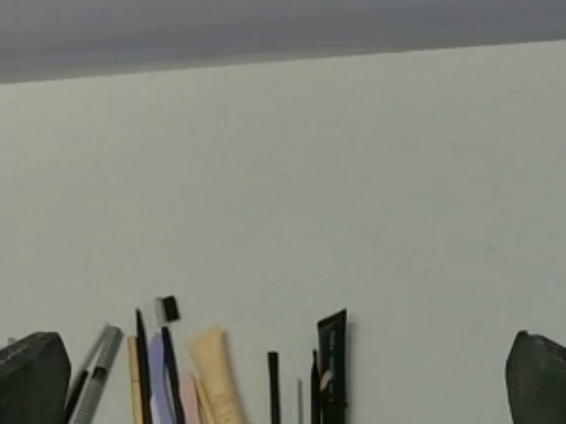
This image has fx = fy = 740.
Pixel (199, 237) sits sixty-one centimetres from the camera.
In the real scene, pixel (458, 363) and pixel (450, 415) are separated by four centimetres, point to point.
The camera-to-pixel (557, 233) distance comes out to fifty-six centimetres.
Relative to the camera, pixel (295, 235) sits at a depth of sixty centimetres.
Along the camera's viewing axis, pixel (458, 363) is fifty-one centimetres out.
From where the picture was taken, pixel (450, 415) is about forty-eight centimetres away.
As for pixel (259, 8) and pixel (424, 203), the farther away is pixel (259, 8).
